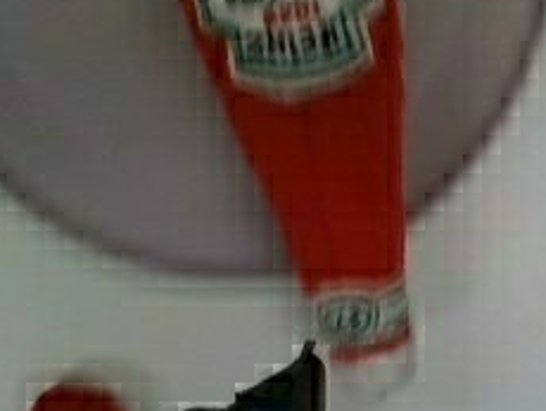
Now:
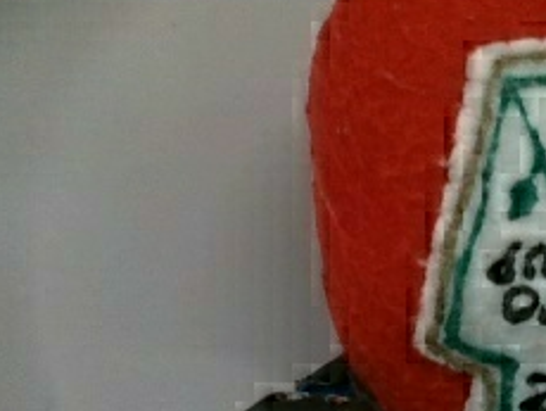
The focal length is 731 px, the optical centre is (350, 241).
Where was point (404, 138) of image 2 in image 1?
out of view
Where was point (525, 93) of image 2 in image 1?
out of view
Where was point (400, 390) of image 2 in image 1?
moved
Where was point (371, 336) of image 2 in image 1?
moved
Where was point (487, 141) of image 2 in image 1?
out of view
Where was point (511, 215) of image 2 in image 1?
out of view
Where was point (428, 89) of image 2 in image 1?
out of view
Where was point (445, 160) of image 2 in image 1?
out of view
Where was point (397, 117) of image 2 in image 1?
out of view
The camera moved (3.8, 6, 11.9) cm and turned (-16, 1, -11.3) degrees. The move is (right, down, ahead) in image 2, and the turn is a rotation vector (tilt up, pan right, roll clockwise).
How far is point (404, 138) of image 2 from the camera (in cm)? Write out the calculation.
Match in image 1: out of view, so can't triangulate
Depth ≈ 11.0 cm
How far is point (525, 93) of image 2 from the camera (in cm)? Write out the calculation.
Match in image 1: out of view, so can't triangulate
Depth ≈ 10.7 cm
